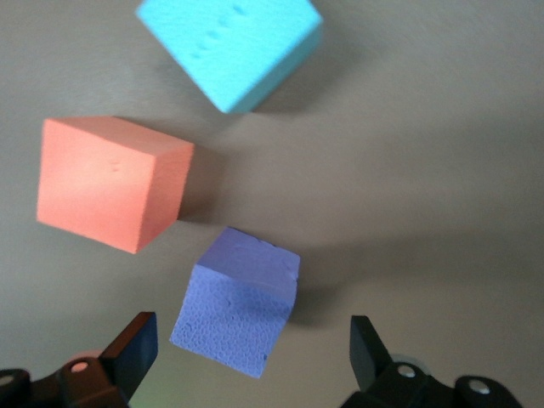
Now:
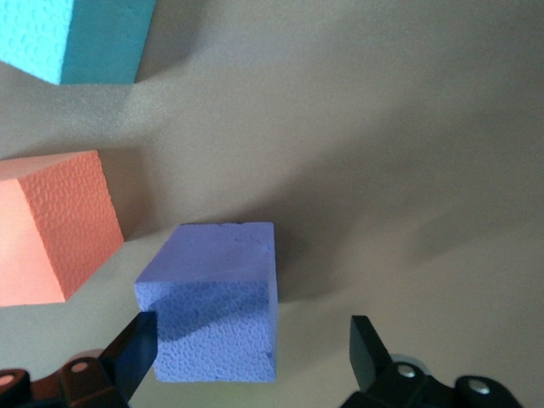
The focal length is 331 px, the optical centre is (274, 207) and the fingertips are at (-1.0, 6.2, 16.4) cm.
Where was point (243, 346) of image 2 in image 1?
[250, 343]
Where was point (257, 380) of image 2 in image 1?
[246, 372]
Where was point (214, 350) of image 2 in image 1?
[226, 337]
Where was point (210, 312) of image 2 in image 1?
[239, 308]
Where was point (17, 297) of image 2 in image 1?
[100, 234]
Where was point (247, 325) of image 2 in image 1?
[262, 329]
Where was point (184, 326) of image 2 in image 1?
[214, 310]
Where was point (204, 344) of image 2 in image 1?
[221, 329]
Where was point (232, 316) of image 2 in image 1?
[254, 317]
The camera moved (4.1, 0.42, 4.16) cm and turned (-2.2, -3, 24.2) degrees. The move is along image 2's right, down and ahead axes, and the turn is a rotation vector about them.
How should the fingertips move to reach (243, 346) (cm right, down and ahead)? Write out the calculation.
In image 1: (250, 343)
Lens distortion: small
With the camera's turn undone = (250, 343) rotated by (2.2, 3, -24.2) degrees = (322, 323)
Parallax in x = 322 - 243 = 79 px
Pixels from centre = 322 - 274 = 48 px
Depth = (focal length * move right - pixels from centre * move ahead) / parallax = (331 * 4.1 - 48 * 4.16) / 79 = (1357.1 - 199.68) / 79 = 1157.42 / 79 = 14.7 cm
Right of the camera = (x - centre x) * depth / focal length = (243 - 274) * 14.7 / 331 = -1.4 cm
Down from the camera = (y - centre y) * depth / focal length = (346 - 207) * 14.7 / 331 = 6.2 cm
From the fingertips = (right, down, depth) - fingertips = (-1.4, 6.2, 14.7) - (-1.0, 6.2, 16.4) = (-0.4, 0.0, -1.7) cm
Between the fingers? yes
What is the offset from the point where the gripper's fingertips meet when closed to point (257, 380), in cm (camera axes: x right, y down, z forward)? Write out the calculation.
In image 1: (246, 372)
Lens distortion: small
With the camera's turn undone = (246, 372) rotated by (2.2, 3, -24.2) degrees = (330, 351)
Parallax in x = 330 - 257 = 73 px
Pixels from centre = 330 - 274 = 56 px
Depth = (focal length * move right - pixels from centre * move ahead) / parallax = (331 * 4.1 - 56 * 4.16) / 73 = (1357.1 - 232.96) / 73 = 1124.14 / 73 = 15.4 cm
Right of the camera = (x - centre x) * depth / focal length = (257 - 274) * 15.4 / 331 = -0.8 cm
Down from the camera = (y - centre y) * depth / focal length = (380 - 207) * 15.4 / 331 = 8.0 cm
From the fingertips = (right, down, depth) - fingertips = (-0.8, 8.0, 15.4) - (-1.0, 6.2, 16.4) = (0.2, 1.8, -1.0) cm
Between the fingers? no
